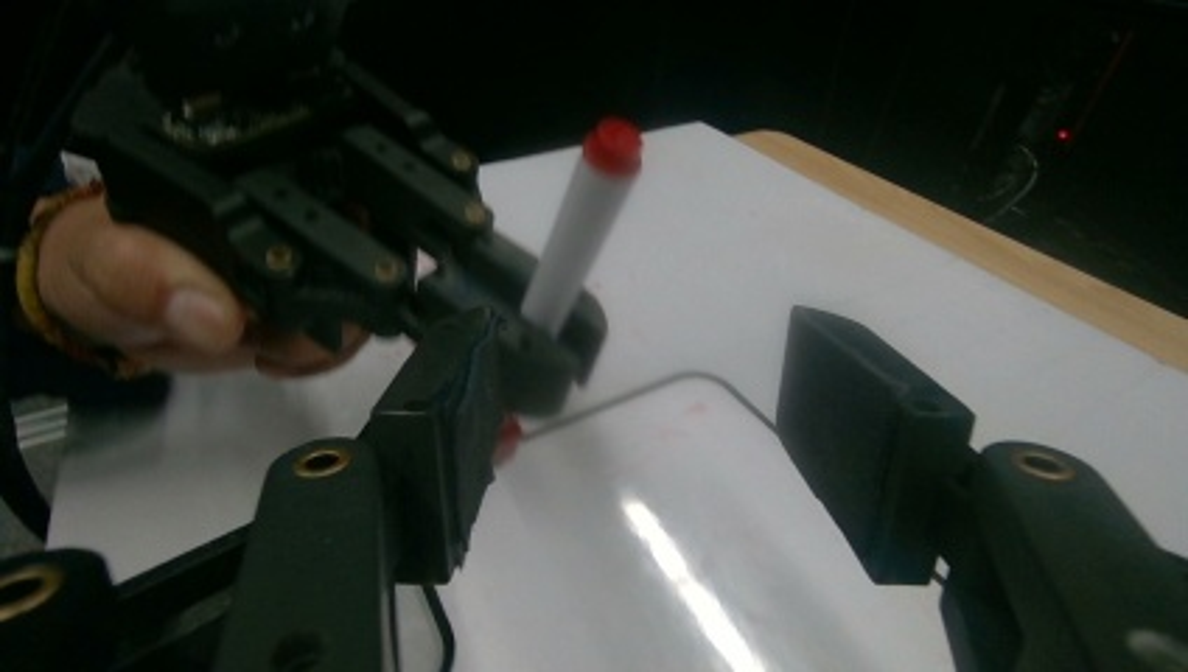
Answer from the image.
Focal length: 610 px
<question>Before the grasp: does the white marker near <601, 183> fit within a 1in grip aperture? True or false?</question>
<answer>true</answer>
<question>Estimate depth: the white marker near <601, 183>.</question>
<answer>4.6in</answer>
